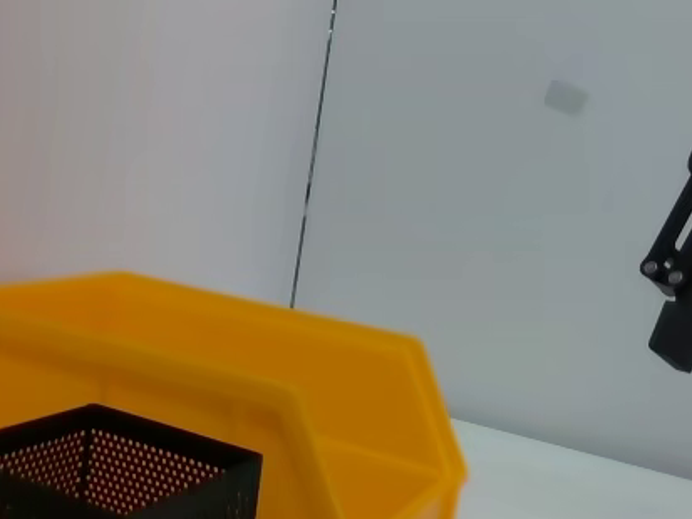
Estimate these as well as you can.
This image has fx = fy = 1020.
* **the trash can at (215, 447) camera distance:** 327 millimetres
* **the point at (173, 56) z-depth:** 651 millimetres
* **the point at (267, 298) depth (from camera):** 832 millimetres
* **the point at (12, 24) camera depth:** 523 millimetres
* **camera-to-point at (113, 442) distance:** 347 millimetres
